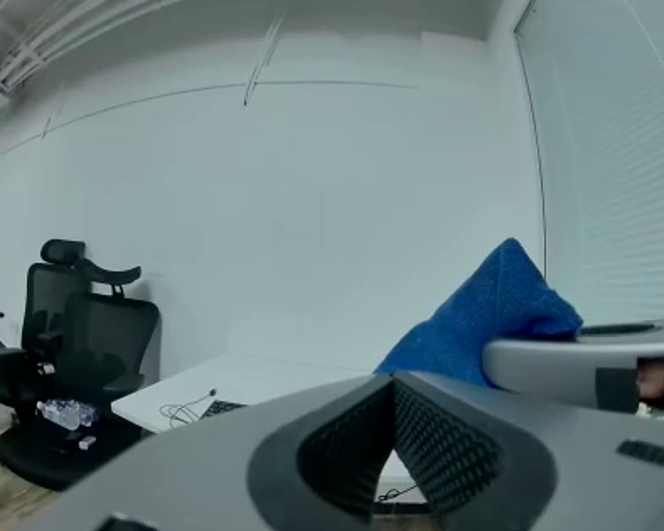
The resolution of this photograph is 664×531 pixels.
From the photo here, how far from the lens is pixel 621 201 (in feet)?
1.283

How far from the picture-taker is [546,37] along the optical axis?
56.1 cm

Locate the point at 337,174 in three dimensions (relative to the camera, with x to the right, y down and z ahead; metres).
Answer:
(0.017, -0.401, 1.090)

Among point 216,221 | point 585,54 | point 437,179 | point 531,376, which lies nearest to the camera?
point 531,376

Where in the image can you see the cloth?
[487, 312]

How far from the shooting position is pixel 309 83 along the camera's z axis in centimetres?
115.6

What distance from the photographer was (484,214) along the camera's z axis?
3.170 feet

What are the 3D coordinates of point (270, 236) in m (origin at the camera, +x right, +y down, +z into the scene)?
(-0.268, -0.121, 1.118)

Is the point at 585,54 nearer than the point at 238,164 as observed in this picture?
Yes

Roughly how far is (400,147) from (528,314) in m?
1.140

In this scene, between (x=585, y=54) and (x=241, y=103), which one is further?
(x=241, y=103)

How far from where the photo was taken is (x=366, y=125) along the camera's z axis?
1.087 metres

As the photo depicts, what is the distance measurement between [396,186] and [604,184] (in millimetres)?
782

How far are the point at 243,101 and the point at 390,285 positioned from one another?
1.196 meters

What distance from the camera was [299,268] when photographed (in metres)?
1.086

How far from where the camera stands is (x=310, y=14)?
121.1 cm

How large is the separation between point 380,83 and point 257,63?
2.368 feet

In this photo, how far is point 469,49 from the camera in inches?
40.70
